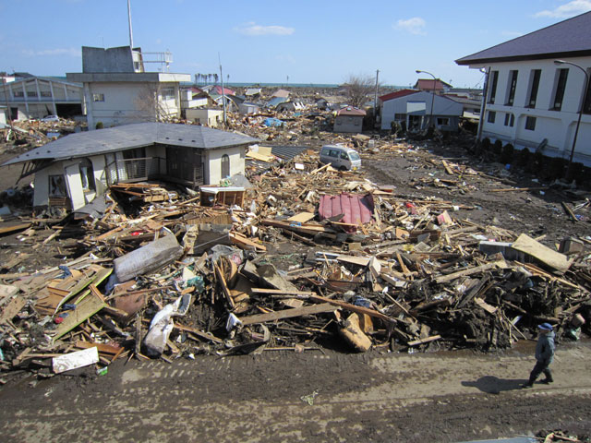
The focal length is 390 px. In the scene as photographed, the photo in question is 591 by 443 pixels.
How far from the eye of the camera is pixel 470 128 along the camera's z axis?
1788 inches

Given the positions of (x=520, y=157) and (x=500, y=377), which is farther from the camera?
(x=520, y=157)

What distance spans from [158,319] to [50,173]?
441 inches

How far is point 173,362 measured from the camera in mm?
9078

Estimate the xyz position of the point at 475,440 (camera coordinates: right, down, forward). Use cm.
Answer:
(325, 396, 696)

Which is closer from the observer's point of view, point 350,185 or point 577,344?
point 577,344

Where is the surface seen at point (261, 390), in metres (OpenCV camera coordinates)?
(-0.71, 3.59, 8.17)

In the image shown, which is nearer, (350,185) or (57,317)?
(57,317)

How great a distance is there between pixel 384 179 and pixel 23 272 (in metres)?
21.0

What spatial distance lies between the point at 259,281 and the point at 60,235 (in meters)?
10.1

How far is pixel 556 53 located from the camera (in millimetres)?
29094

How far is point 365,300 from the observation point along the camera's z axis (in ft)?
34.2

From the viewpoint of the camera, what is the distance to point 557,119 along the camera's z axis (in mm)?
29969

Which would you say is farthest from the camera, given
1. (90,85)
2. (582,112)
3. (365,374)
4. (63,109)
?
(63,109)

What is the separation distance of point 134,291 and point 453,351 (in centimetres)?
860

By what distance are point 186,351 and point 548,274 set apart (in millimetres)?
10480

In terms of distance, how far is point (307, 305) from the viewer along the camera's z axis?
1033cm

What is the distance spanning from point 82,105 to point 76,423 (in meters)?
56.5

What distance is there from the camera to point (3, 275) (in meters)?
12.0

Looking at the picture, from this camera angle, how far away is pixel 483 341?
9719 millimetres

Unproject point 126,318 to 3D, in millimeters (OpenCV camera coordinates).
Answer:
(-4374, 2515, 9945)

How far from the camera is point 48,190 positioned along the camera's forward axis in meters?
17.1

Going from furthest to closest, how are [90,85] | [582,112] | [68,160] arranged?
1. [90,85]
2. [582,112]
3. [68,160]
